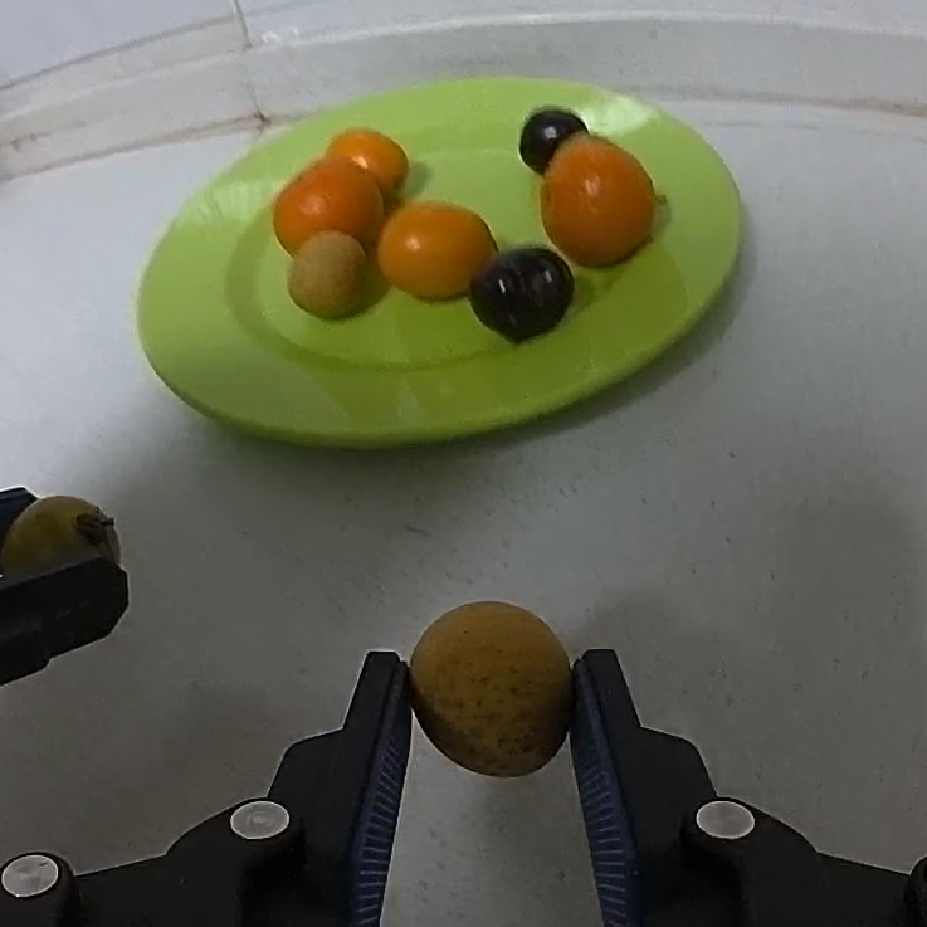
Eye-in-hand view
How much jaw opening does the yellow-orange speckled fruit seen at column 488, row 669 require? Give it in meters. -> It measures about 0.024 m.
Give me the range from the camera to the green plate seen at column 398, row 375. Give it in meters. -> The camera is 0.229 m from the green plate seen at column 398, row 375.
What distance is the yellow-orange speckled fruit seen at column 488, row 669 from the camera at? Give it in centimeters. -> It's roughly 10.8 cm from the lens.
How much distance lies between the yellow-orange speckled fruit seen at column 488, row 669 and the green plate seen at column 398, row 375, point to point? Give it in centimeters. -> Straight line: 13.6 cm.
